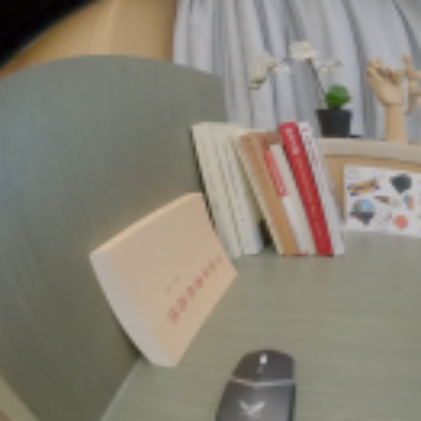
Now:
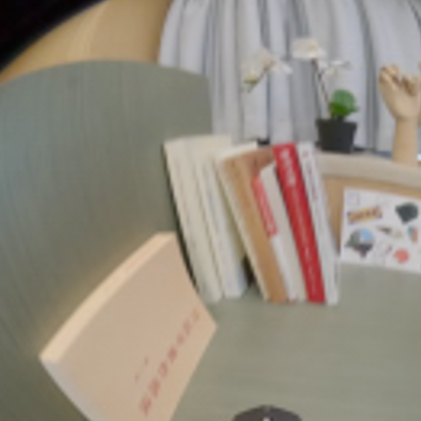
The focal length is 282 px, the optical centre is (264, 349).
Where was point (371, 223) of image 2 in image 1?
[370, 194]
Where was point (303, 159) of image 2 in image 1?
[303, 133]
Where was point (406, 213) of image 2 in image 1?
[400, 184]
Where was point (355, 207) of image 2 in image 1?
[354, 180]
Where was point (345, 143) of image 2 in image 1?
[343, 129]
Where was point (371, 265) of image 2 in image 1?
[374, 231]
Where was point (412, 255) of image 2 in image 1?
[411, 221]
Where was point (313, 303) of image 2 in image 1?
[322, 256]
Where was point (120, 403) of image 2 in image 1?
[152, 306]
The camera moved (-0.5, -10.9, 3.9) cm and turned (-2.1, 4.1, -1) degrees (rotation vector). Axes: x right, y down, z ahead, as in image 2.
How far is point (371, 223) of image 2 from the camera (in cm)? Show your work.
Same point in image 1: (370, 194)
Lens distortion: too large to triangulate
Depth by eye ≈ 47.1 cm
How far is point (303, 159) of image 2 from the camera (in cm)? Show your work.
Same point in image 1: (303, 133)
Lens distortion: too large to triangulate
Depth by eye ≈ 28.1 cm
